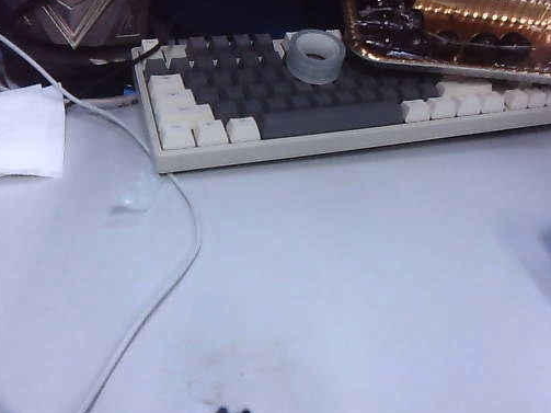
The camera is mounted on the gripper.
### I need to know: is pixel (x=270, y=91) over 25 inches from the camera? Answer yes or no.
no

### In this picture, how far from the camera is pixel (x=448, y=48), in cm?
roughly 40.4 centimeters

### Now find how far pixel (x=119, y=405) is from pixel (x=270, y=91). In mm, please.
roughly 236 millimeters

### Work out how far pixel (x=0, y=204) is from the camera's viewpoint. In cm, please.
roughly 31.0 centimeters

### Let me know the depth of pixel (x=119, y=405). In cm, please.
roughly 21.8 centimeters

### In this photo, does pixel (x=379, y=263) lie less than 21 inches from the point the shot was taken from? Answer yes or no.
yes

